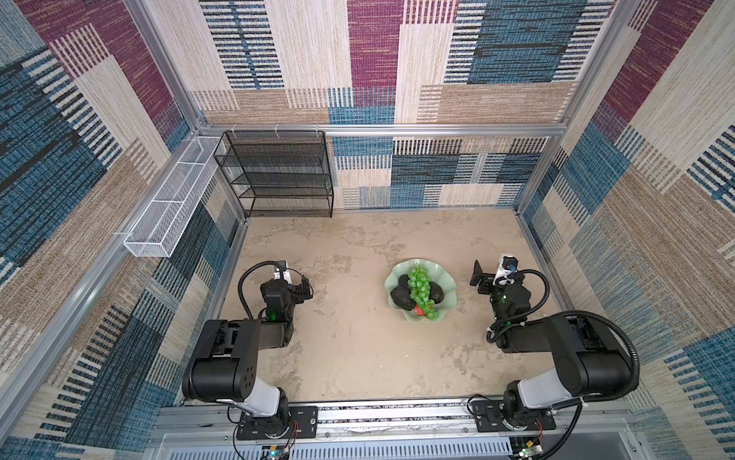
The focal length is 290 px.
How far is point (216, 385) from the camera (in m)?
0.442
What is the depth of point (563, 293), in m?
1.014
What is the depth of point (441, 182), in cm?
118.2
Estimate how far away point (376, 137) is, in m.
1.020
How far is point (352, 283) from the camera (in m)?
1.036
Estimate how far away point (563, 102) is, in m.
0.924
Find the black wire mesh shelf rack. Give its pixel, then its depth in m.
(273, 173), 1.123 m
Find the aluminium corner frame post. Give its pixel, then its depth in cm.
(540, 178), 112.5 cm
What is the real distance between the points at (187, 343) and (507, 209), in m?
1.295
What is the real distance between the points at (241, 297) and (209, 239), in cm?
40.4
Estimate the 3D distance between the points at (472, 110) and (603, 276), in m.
0.633
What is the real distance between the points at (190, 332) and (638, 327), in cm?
125.0
